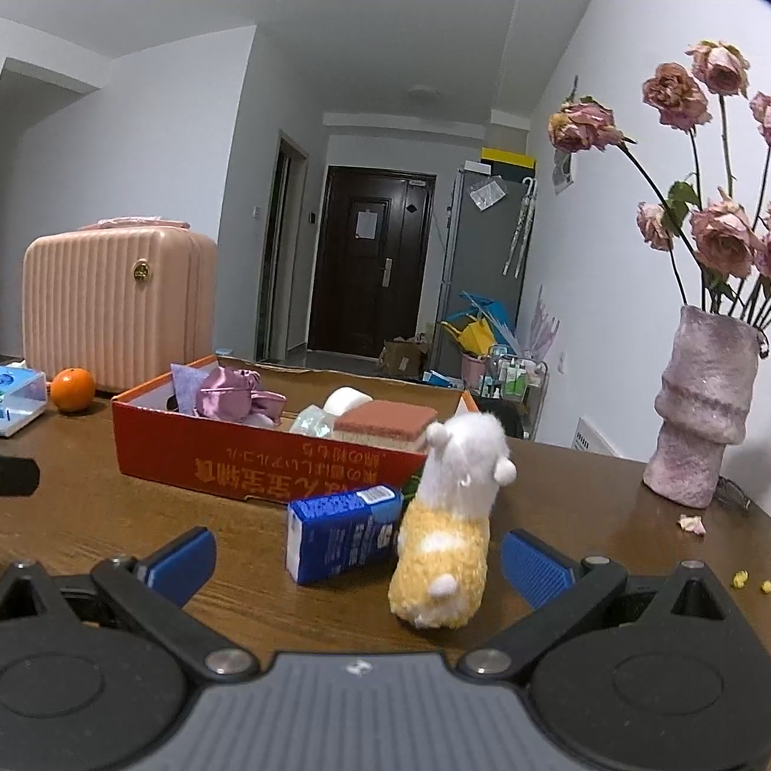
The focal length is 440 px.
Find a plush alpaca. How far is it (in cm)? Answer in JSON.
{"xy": [436, 587], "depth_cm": 21.3}
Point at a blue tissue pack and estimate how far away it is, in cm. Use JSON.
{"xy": [341, 531], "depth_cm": 26.5}
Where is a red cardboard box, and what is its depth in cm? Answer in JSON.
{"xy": [222, 459], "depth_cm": 34.3}
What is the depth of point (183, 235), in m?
0.498
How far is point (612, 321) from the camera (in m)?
1.232
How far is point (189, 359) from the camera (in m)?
0.571
